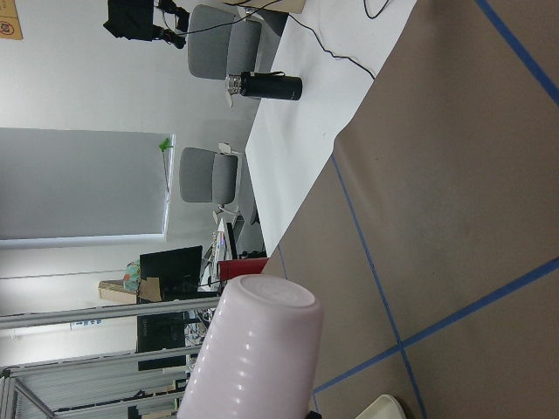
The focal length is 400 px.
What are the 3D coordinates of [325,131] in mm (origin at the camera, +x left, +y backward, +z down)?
(-121, -1095, -209)

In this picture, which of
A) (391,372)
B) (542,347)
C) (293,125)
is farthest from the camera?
(293,125)

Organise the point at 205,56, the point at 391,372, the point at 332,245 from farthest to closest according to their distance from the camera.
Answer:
1. the point at 205,56
2. the point at 332,245
3. the point at 391,372

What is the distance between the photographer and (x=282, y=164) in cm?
140.6

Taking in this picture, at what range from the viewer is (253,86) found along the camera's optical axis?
3.870 feet

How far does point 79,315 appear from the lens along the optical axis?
49.45 inches

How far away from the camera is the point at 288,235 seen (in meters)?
1.083

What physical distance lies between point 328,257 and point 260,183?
81.5 centimetres

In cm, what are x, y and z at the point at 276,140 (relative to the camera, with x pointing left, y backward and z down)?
(1.5, -145.9, -24.3)

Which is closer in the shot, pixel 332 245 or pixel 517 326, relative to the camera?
pixel 517 326

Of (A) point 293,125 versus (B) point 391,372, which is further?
(A) point 293,125

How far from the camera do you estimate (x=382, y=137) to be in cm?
67.5

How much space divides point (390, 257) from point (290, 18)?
962 mm

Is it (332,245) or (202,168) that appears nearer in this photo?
(332,245)

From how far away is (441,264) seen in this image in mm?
555

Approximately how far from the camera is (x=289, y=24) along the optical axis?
51.91 inches

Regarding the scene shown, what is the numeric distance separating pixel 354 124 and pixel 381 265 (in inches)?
10.46

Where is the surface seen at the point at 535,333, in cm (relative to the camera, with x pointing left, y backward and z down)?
(-27.1, -42.7, 13.3)

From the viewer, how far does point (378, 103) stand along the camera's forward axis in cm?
68.3

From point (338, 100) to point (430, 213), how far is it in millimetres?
535

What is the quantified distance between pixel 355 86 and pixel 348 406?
69.6cm

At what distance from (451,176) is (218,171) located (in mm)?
2628

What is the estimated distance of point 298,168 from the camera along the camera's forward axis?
1274 millimetres
